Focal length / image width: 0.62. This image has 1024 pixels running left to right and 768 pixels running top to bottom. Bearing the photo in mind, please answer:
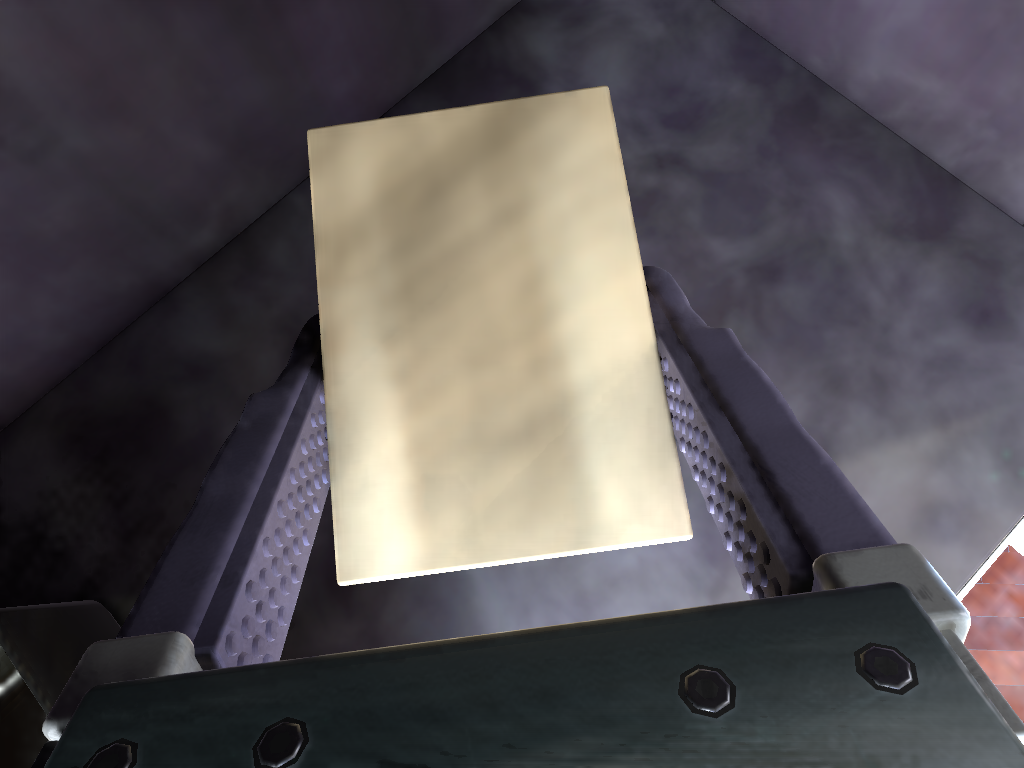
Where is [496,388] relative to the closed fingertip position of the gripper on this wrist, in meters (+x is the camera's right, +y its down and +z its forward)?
(0.003, 0.018, -0.037)

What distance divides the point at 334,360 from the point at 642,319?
0.064 meters

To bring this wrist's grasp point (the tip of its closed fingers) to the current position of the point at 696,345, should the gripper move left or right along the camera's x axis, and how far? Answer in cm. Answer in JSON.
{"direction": "right", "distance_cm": 4.1}

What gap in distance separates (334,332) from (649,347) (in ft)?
0.213

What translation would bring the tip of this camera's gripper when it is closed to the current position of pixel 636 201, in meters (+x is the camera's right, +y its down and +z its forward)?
(0.064, -0.069, 0.136)

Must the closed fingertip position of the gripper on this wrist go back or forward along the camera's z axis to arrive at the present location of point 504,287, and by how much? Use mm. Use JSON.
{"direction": "back", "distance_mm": 33}

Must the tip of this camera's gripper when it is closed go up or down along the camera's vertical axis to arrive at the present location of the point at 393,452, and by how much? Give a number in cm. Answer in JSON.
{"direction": "down", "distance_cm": 3.1}

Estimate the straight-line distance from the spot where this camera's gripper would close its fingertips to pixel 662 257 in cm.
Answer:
15.4

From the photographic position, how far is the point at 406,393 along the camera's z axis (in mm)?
131

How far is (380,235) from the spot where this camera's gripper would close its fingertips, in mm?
39

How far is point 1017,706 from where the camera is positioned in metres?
1.146

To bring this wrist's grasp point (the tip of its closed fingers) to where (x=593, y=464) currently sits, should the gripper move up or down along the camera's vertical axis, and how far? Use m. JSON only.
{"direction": "down", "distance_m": 0.033}

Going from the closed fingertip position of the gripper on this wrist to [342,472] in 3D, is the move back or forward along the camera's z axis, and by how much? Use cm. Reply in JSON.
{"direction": "back", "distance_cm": 4.0}

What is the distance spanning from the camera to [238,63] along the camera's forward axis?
0.246m

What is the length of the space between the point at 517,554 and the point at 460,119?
0.311ft

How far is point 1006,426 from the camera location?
26.7 cm

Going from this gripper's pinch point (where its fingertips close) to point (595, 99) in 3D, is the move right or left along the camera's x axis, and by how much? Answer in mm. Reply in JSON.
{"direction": "right", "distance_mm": 24}

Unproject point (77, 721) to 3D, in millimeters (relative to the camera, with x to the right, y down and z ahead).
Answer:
(-41, 31, 60)

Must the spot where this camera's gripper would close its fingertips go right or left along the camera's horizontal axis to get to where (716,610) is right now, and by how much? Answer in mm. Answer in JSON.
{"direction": "right", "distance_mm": 25}

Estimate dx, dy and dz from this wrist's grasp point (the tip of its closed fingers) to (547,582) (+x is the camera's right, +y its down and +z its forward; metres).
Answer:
(0.020, 0.097, 0.093)
